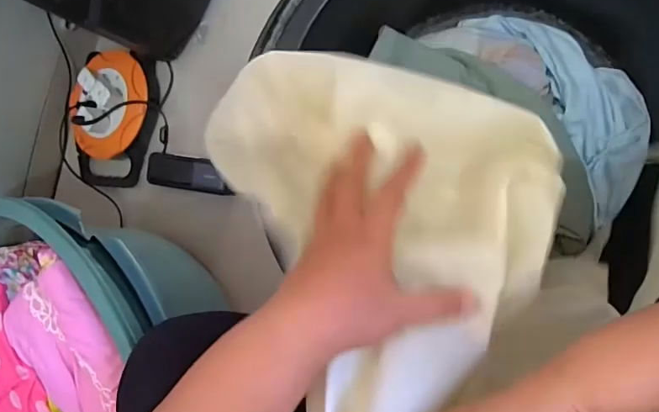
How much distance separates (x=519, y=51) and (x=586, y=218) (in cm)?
24.9

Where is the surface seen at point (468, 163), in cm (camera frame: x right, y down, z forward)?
(10.1, -3.2, 36.9)

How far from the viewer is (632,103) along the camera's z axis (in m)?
0.626

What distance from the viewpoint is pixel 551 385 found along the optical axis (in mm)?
221

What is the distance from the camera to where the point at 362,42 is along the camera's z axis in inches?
29.91

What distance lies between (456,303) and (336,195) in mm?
110

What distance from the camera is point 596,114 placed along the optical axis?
2.051 feet

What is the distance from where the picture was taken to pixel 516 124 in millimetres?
363

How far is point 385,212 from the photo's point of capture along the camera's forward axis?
0.340m

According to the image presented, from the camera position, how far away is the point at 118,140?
824 millimetres

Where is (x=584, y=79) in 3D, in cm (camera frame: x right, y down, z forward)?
(34.1, -17.3, 62.6)

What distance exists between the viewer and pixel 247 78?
42.0 cm

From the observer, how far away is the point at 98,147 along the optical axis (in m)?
0.837

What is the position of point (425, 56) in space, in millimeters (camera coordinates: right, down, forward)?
(126, -204, 678)
